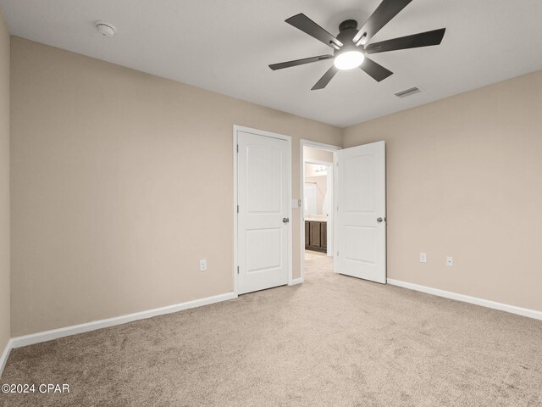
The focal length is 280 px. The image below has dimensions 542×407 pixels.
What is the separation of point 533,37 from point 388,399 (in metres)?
2.88

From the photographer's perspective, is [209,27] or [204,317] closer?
[209,27]

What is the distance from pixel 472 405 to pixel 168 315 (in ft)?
8.25

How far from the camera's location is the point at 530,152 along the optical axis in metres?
2.82

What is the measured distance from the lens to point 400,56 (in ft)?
8.26

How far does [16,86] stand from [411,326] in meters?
3.90

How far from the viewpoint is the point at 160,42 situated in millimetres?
2318

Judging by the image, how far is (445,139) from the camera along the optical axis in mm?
3469

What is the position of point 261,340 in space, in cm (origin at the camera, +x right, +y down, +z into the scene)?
(-8, 113, 232)

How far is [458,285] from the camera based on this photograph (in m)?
3.33

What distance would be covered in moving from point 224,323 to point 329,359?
1068mm

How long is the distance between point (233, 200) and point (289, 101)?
1446 millimetres

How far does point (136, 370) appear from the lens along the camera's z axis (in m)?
1.89

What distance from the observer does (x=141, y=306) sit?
2.76 meters

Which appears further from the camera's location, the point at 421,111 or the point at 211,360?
the point at 421,111

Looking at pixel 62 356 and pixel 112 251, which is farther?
pixel 112 251

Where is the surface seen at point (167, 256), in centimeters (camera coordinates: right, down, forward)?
(-108, 55, 293)

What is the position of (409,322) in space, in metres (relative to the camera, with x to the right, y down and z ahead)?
(1.31, 1.13, 2.66)

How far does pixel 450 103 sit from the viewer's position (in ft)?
11.2

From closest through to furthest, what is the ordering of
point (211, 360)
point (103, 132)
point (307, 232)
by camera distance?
point (211, 360) → point (103, 132) → point (307, 232)

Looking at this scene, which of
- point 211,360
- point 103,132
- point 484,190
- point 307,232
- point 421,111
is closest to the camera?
point 211,360

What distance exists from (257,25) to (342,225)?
10.6 ft

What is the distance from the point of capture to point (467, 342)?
89.0 inches
